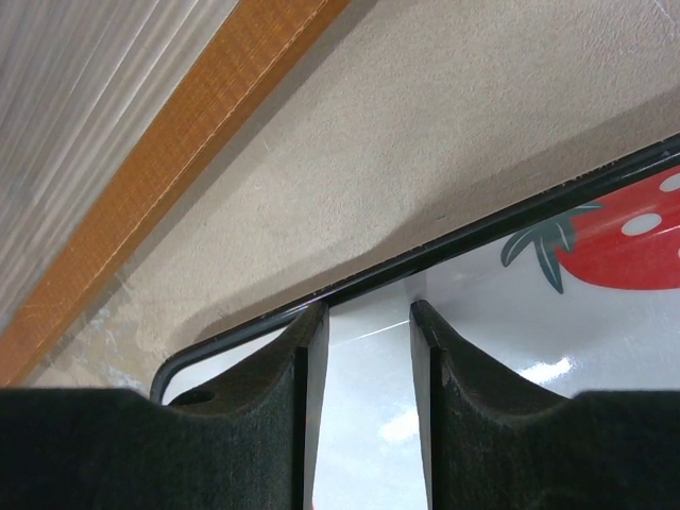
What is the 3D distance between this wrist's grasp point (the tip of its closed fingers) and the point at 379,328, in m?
0.016

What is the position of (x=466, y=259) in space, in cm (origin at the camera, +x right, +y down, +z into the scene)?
(3.9, 0.1, 13.9)

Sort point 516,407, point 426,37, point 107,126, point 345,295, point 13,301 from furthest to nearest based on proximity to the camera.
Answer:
point 13,301 → point 107,126 → point 345,295 → point 426,37 → point 516,407

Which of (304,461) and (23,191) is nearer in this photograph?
(304,461)

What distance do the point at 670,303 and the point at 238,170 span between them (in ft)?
0.466

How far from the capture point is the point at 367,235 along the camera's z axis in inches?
6.01

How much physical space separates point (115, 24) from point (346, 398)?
0.530 feet

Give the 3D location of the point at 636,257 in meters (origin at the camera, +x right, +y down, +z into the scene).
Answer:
(0.079, 0.001, 0.116)

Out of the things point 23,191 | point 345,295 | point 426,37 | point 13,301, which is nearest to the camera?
point 426,37

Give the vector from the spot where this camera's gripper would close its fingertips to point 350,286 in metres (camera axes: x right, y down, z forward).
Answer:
(-0.007, -0.008, 0.000)

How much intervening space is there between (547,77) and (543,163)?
22mm

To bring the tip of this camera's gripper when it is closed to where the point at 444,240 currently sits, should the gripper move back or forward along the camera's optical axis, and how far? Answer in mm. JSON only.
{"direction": "back", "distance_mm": 18}

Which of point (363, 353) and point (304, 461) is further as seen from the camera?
point (363, 353)

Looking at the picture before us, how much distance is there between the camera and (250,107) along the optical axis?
0.133m

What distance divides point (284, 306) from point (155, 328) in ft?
0.266

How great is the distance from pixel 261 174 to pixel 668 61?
12.3 centimetres

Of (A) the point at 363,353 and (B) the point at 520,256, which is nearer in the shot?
(B) the point at 520,256

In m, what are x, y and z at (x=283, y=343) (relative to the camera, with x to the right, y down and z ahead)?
(-0.013, 0.020, 0.105)

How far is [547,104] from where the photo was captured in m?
0.118

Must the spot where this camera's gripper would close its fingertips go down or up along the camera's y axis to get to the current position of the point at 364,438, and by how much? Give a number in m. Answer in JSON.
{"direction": "down", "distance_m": 0.055}

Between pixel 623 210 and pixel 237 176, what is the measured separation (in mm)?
124

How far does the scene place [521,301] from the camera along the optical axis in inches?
5.34

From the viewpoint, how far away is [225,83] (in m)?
0.130

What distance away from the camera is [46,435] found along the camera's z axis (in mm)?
33

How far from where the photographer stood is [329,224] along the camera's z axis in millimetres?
158

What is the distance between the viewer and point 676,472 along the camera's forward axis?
0.029 m

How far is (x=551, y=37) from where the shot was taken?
0.113 metres
